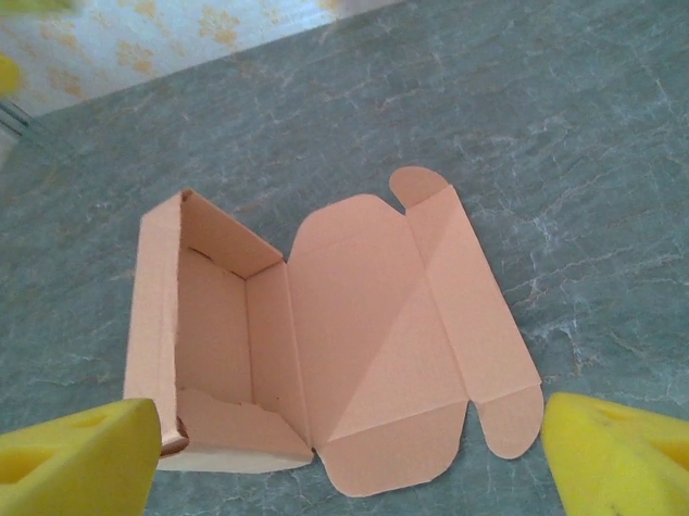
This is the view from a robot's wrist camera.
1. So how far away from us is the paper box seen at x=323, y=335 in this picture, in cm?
Approx. 29.7 cm.
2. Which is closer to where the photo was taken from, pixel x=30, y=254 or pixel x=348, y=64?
Pixel x=348, y=64.
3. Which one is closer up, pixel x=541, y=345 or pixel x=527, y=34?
Pixel x=541, y=345.
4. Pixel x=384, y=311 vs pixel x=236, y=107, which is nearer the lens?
Pixel x=384, y=311.
